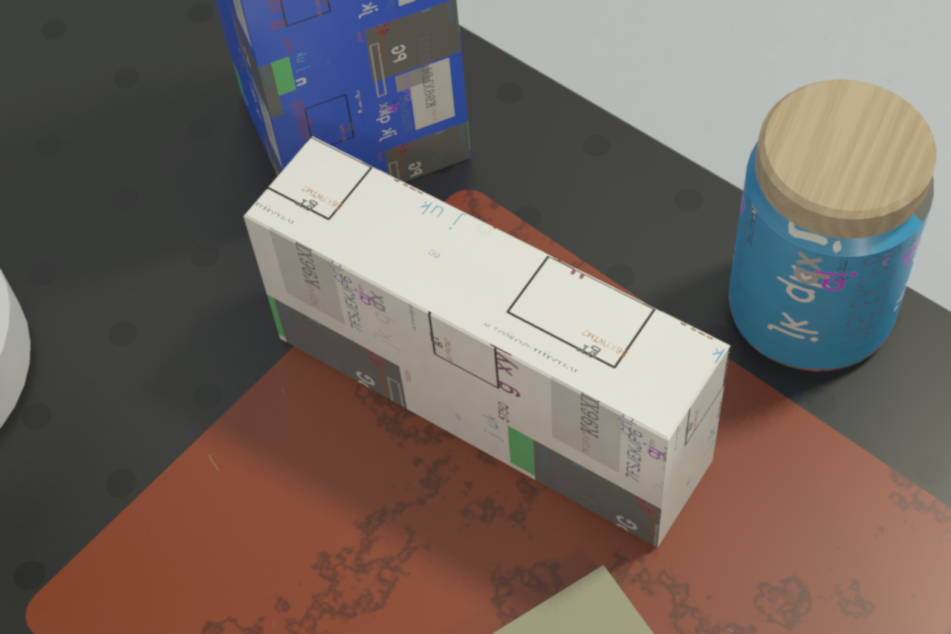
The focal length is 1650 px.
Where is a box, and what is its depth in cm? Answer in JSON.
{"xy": [490, 338], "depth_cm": 53.2}
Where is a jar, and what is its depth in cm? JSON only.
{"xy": [831, 223], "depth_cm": 53.3}
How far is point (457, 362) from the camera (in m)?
0.56
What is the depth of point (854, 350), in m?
0.60
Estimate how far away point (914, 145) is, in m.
0.54
